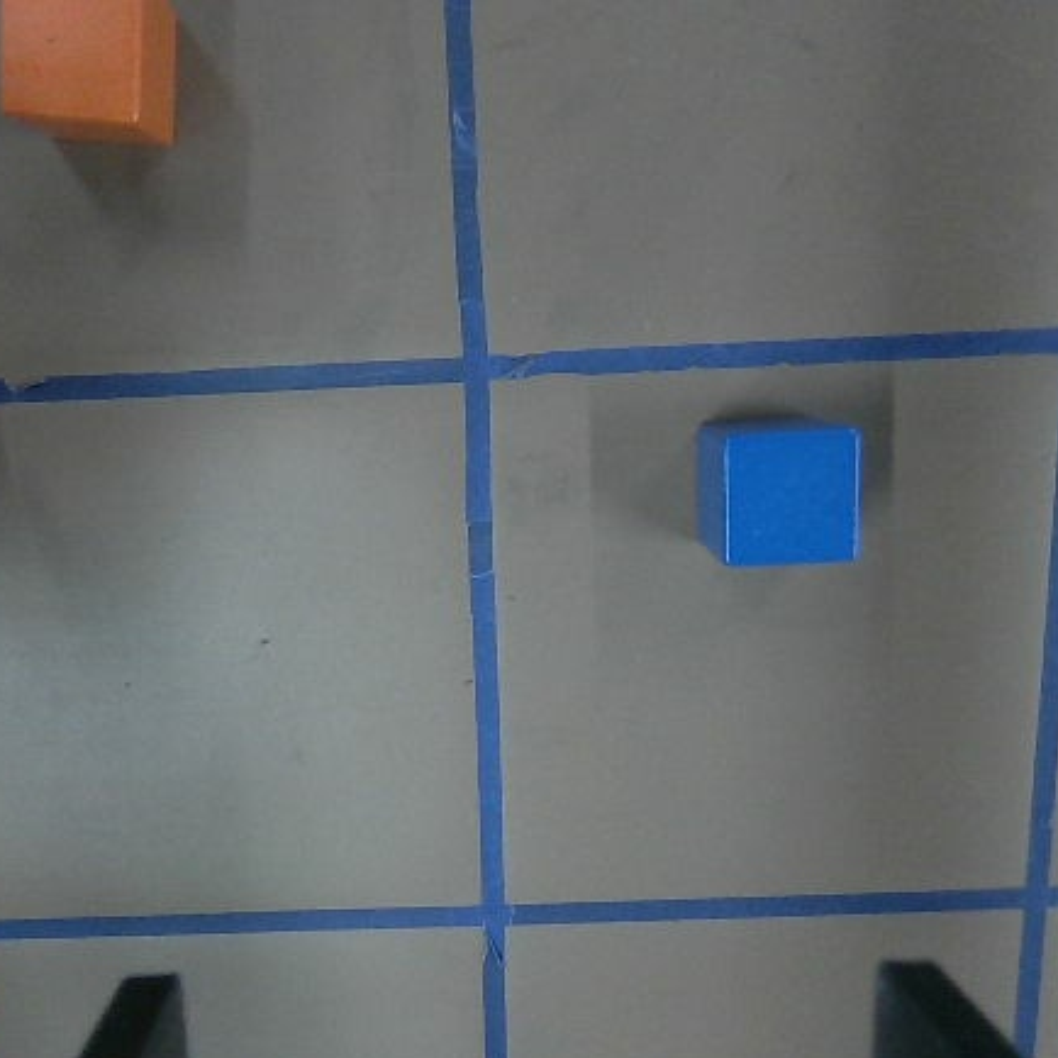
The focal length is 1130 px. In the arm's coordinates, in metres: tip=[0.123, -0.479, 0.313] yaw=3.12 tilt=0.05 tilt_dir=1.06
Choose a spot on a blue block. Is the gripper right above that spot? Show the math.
Blue block: pixel (778, 476)
Spot straight below the gripper: (490, 617)
Gap right in the picture ≈ 0.105 m
Gap up in the picture ≈ 0.058 m
Picture right, in the arm's axes = (cos(yaw), sin(yaw)) = (cos(3.12), sin(3.12)) = (-1.000, 0.022)
Picture up, in the arm's axes = (-sin(yaw), cos(yaw)) = (-0.022, -1.000)
Move = gap right · picture right + gap up · picture up = 0.105 · (-1.000, 0.022) + 0.058 · (-0.022, -1.000) = (-0.106, -0.056) m
Goal = tip + move = (0.123, -0.479) + (-0.106, -0.056) = (0.017, -0.535) m
Distance to move = √((-0.106)² + (-0.056)²) = 0.120 m
Lined up (within 0.02 m)? 0.120 ≥ 0.02, so no
